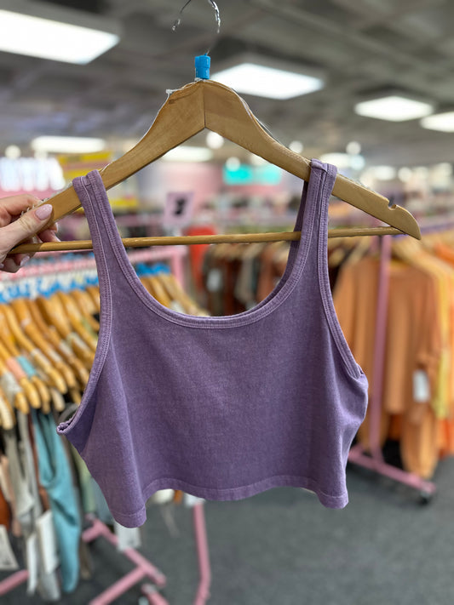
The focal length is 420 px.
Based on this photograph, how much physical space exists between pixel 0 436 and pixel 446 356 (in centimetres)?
196

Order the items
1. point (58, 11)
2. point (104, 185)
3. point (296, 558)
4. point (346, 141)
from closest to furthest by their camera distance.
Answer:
point (104, 185)
point (296, 558)
point (58, 11)
point (346, 141)

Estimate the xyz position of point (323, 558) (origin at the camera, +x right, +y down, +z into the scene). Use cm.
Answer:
(49, 130, 215)

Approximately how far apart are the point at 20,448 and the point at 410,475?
7.49 ft

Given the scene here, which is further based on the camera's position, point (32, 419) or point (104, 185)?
point (32, 419)

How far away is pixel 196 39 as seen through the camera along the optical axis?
430cm

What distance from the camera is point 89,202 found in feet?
2.36

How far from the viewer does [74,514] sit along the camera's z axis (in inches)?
49.6

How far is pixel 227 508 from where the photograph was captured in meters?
2.58

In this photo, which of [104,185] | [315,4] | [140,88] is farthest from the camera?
[140,88]

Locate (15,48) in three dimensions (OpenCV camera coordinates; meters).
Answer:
(-1.70, -2.04, 3.39)

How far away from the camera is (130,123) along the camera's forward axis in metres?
8.78

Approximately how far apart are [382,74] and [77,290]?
5903 mm

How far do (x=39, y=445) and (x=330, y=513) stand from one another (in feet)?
6.17

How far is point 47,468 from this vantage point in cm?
124

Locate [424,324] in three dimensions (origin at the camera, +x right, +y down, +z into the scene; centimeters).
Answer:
(101, 11, 215)

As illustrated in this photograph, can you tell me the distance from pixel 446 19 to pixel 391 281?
145 inches

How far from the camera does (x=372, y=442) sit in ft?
8.56

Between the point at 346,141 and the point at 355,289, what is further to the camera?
the point at 346,141

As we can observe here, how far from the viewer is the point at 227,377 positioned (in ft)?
2.62

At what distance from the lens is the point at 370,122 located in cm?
930

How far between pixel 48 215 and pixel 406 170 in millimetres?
15155

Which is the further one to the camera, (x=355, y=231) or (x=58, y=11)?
(x=58, y=11)
